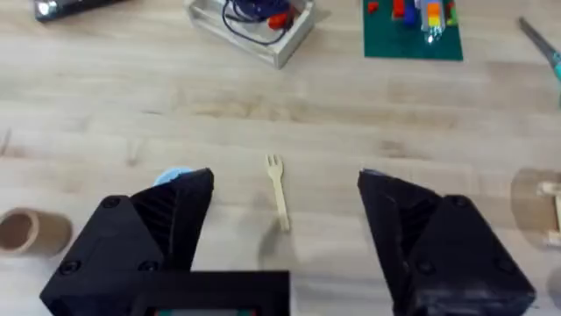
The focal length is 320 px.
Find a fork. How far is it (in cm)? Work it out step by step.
Position in the image: (273, 162)
Endpoints: (273, 155), (282, 229)
Apparent span = √((282 − 273)² + (229 − 155)²) = 75 px
Actual span ≈ 10.7 cm
Distance from the camera = focal length × actual span / apparent span = 320 × 10.7 / 75 = 45.7 cm
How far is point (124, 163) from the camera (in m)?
0.47
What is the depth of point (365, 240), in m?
0.43
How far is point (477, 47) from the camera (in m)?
0.54
